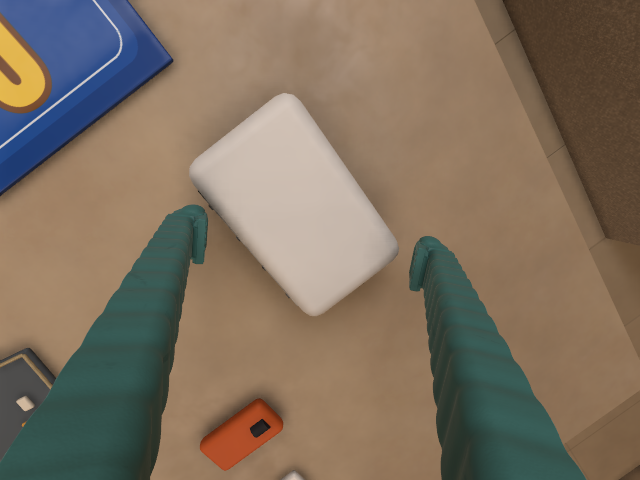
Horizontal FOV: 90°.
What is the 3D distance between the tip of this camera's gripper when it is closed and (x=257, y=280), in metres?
0.109

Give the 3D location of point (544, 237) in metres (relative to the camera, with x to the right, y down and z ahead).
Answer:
(0.297, -0.003, 0.420)

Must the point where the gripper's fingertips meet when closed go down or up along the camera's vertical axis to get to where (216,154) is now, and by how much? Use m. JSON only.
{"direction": "up", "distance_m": 0.076}

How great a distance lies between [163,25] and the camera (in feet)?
0.998

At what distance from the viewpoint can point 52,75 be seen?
294mm

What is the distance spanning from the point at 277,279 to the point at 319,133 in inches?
5.48

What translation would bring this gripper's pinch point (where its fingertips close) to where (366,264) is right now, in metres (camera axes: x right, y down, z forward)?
(0.053, 0.019, 0.003)

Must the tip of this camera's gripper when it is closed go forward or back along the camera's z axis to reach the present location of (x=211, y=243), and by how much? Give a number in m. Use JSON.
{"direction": "forward", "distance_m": 0.056}

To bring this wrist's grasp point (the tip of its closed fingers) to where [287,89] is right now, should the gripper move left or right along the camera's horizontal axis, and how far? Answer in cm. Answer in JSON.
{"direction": "left", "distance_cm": 2.6}

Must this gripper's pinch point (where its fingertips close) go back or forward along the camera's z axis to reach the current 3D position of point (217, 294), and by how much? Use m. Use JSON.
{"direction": "forward", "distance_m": 0.071}

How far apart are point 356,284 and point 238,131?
0.578 feet

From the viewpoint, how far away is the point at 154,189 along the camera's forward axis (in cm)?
33.7

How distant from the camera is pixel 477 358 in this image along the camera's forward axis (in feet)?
0.348

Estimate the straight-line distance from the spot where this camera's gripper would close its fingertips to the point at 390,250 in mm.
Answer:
77

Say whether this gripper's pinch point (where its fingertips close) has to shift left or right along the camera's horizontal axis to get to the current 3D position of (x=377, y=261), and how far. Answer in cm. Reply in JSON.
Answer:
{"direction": "right", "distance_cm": 6.4}

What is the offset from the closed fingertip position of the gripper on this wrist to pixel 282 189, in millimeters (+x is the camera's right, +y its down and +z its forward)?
(-25, -49, -25)

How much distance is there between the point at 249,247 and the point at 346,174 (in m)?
0.111

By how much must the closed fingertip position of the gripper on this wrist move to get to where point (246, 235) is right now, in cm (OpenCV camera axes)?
(-5.8, -0.9, -1.8)

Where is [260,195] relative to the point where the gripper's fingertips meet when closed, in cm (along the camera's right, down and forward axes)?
(-4.3, -4.3, -2.7)

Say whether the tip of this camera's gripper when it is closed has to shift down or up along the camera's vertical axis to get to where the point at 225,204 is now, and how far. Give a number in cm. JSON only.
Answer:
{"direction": "up", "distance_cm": 3.5}
